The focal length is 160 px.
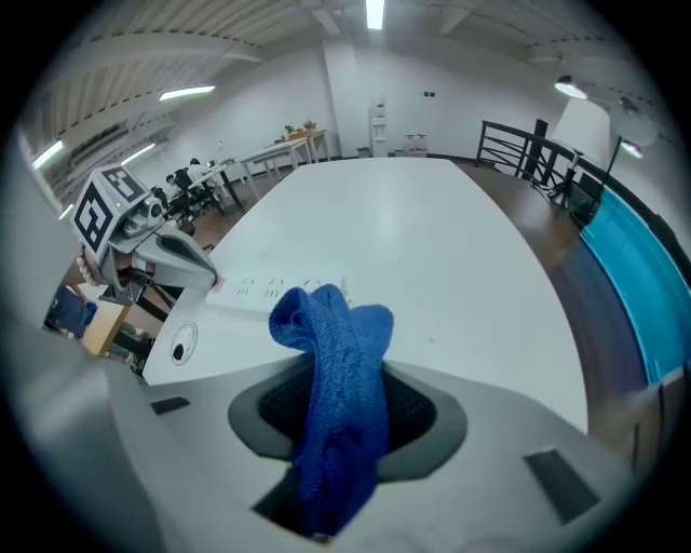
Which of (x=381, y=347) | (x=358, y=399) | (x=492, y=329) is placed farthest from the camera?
(x=492, y=329)

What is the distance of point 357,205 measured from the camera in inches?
12.13

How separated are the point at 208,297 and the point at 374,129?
360.9cm

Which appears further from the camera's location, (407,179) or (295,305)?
(407,179)

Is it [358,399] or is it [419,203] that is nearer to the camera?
[358,399]

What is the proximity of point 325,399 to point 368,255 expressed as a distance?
17.8 cm

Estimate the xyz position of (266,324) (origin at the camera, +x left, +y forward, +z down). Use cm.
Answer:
(9.1, 16.6, 5.8)

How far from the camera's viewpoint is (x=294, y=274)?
0.177m

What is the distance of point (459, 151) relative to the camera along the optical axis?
246.9cm

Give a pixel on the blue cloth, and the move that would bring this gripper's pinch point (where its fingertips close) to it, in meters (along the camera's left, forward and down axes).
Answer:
(329, 324), offset (0.004, -0.009, -0.021)

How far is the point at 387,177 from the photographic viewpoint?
39.3cm

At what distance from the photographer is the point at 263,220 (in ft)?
1.074

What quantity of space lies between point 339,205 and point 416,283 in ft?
0.741

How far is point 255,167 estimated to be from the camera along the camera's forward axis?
11.424 ft

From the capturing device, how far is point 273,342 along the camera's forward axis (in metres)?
0.153

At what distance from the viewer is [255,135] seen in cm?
276.4

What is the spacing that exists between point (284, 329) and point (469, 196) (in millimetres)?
434

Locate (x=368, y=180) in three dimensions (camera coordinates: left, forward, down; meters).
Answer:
(-0.056, 0.388, -0.242)
